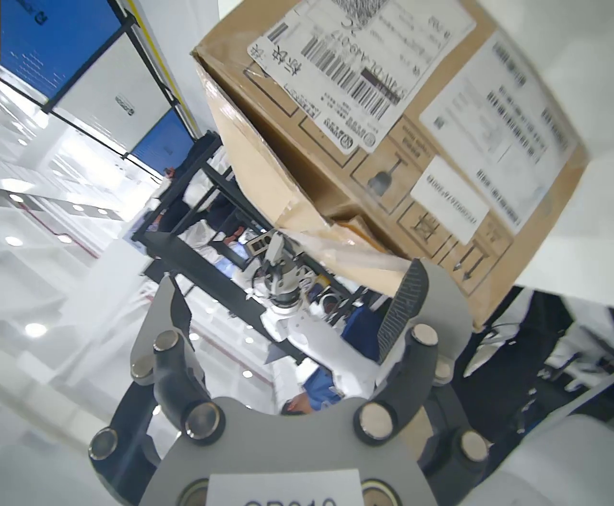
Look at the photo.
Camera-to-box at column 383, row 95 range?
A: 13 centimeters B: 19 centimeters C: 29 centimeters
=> A
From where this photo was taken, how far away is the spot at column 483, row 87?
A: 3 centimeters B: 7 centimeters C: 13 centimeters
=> C
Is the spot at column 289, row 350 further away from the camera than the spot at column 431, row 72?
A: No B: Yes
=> B
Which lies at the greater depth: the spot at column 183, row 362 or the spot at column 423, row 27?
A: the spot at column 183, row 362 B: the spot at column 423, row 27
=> B
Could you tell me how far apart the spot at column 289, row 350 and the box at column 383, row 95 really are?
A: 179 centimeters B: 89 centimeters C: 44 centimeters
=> B
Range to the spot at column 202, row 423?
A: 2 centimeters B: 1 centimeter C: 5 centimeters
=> C
